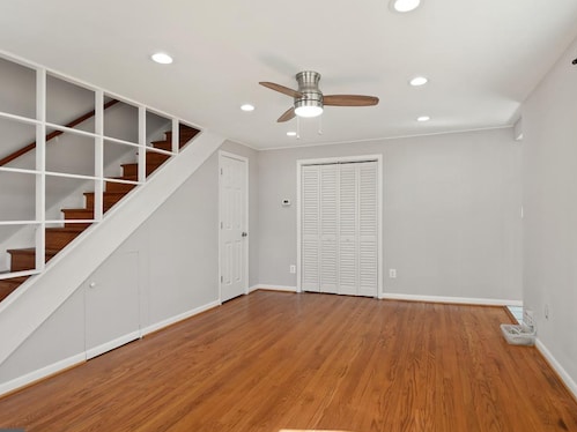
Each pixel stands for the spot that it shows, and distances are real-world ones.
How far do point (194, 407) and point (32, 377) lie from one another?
1.40m

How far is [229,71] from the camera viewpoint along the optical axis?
2613mm

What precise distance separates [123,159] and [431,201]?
4242 mm

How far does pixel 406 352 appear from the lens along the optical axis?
2.96 metres

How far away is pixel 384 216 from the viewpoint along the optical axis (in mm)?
4825

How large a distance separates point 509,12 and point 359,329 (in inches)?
123

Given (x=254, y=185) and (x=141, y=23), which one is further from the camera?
(x=254, y=185)

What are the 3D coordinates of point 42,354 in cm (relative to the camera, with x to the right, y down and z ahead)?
(-193, 109, 276)

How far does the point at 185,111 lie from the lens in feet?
12.1

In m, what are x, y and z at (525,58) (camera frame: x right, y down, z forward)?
(1.78, -1.18, 2.26)

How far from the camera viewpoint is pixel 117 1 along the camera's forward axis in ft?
5.95

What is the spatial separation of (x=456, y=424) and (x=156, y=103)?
147 inches

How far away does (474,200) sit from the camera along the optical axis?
429cm

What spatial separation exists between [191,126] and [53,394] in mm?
3057

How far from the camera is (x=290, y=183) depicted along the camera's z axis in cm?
547

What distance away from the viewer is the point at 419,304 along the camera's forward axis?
4507mm

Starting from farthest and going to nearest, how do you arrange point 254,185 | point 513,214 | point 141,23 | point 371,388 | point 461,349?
point 254,185
point 513,214
point 461,349
point 371,388
point 141,23

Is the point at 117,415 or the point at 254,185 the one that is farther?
the point at 254,185

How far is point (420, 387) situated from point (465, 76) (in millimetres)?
2520

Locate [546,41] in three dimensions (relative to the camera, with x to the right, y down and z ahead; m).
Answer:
(1.74, -1.18, 2.02)

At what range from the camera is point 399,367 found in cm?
268

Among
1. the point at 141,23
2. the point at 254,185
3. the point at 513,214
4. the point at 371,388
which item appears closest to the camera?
the point at 141,23

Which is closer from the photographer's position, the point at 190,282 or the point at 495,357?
the point at 495,357
